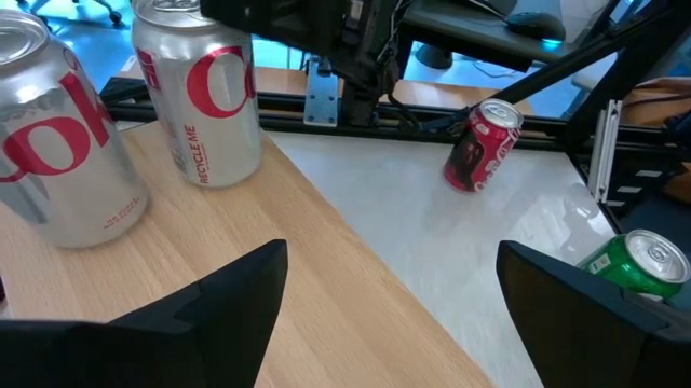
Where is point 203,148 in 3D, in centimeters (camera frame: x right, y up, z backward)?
(-9.4, 3.2, -22.5)

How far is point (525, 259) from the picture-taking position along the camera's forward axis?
88 millimetres

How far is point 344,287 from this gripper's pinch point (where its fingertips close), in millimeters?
125

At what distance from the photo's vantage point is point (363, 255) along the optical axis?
24.4 cm

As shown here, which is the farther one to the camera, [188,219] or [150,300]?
[188,219]

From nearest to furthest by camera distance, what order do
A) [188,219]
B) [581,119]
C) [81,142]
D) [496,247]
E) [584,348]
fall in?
[584,348] < [81,142] < [188,219] < [496,247] < [581,119]

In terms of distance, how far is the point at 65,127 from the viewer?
0.161 metres

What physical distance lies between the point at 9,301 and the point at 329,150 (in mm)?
383

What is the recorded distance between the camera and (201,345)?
0.063 meters

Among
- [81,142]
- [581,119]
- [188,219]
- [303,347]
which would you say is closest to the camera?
[81,142]

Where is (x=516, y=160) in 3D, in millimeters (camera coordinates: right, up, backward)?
(271, 61, -563)

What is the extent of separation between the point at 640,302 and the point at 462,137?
0.416 metres

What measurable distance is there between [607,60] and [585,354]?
0.605 meters

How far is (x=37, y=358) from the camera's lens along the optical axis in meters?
0.038

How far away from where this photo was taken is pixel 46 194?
0.177 m

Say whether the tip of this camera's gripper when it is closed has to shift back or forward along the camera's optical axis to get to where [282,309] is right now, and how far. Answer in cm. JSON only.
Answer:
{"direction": "forward", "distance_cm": 10.4}

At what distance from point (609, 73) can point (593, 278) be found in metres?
0.553

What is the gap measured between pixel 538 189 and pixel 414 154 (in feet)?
0.637

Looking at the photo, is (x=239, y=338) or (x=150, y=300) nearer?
(x=239, y=338)

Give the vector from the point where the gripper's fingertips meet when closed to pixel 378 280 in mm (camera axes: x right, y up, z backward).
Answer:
(10, -37, -124)

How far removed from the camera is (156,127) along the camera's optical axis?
0.971ft

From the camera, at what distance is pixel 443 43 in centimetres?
73.0

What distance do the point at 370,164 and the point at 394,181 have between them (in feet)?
0.145

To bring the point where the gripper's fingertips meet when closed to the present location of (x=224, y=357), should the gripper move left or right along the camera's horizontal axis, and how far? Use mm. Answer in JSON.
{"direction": "left", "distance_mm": 36}

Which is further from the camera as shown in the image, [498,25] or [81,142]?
[498,25]

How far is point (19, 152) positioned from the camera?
15.4 centimetres

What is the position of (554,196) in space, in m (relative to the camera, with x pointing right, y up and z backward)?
(0.308, 0.001, -0.521)
